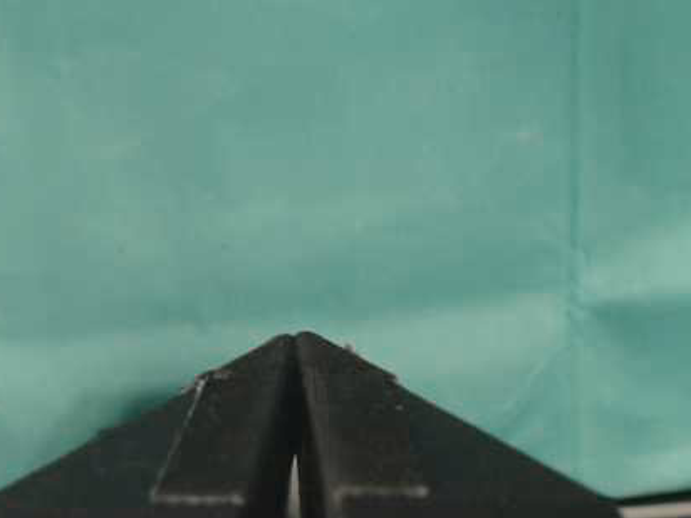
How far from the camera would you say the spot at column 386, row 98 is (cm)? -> Looks like 38.9 centimeters.
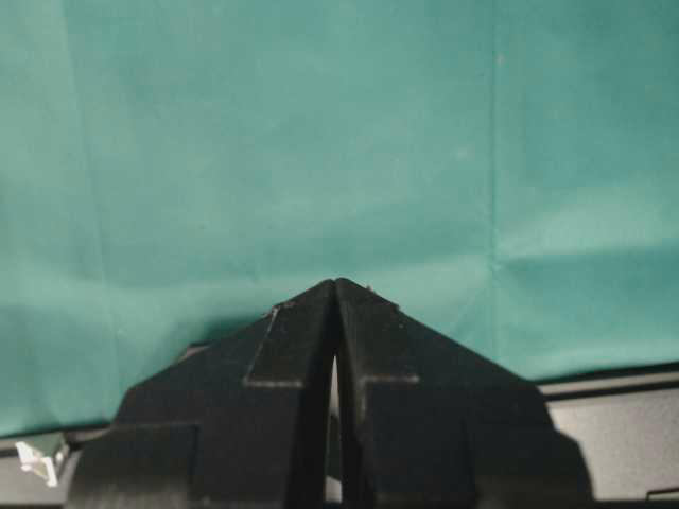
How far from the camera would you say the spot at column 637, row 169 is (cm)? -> Looks like 32.7 centimeters.
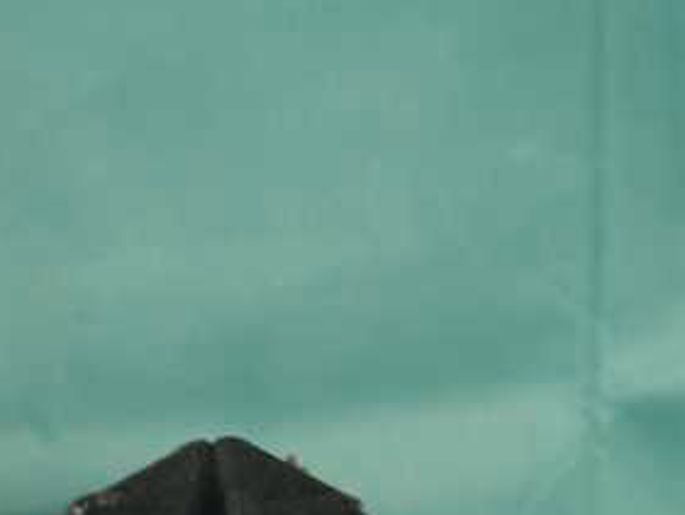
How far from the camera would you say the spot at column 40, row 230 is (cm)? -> Looks like 31.8 centimeters.
